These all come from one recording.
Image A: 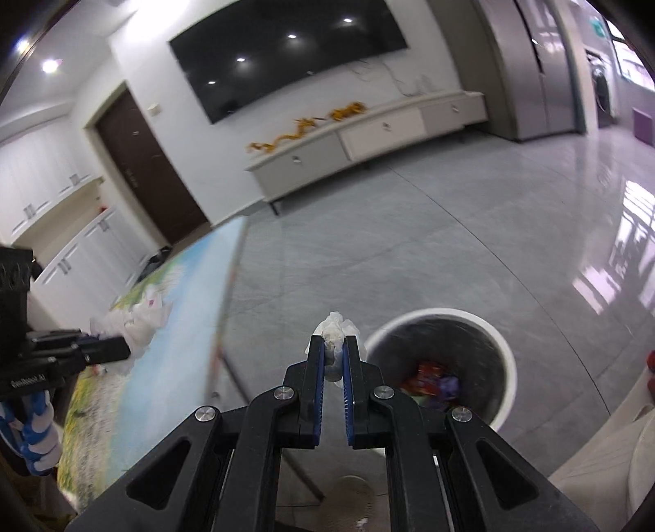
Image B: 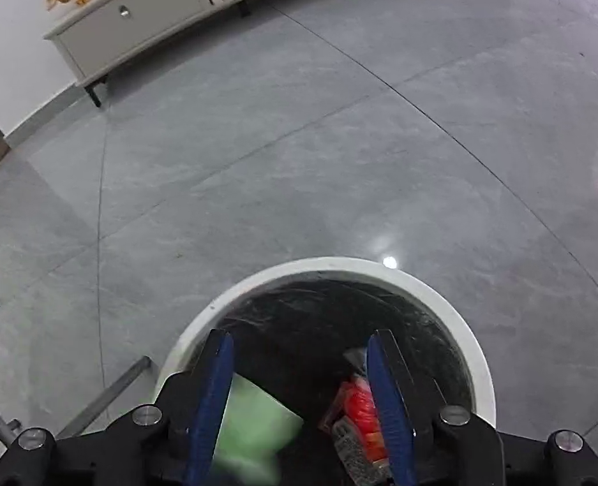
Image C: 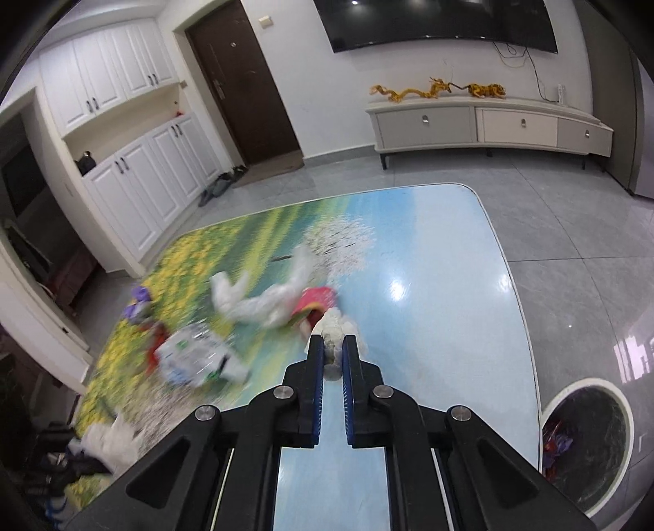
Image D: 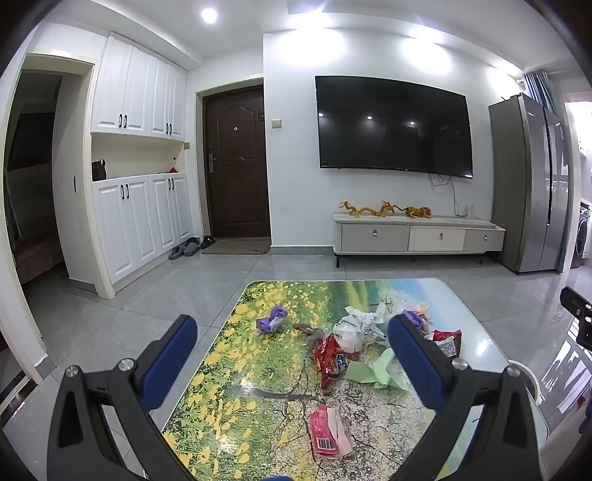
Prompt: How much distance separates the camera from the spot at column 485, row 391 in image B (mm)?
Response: 212 mm

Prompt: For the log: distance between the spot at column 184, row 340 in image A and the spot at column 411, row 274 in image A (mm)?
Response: 731 mm

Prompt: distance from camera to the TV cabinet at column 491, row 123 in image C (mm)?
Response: 1034 mm

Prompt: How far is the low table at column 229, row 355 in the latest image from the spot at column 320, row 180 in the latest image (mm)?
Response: 1826 mm

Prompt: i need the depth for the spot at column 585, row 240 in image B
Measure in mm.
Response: 499 mm

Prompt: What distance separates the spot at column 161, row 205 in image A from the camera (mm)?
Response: 2333 mm

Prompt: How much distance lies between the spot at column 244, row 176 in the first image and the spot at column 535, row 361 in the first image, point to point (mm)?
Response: 2054 mm

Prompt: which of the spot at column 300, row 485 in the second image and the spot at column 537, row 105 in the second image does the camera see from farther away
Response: the spot at column 537, row 105 in the second image

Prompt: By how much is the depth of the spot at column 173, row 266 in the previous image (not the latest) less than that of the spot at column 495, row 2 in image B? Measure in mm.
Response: 628 mm

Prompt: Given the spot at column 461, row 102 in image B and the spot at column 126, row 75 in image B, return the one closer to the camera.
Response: the spot at column 461, row 102 in image B

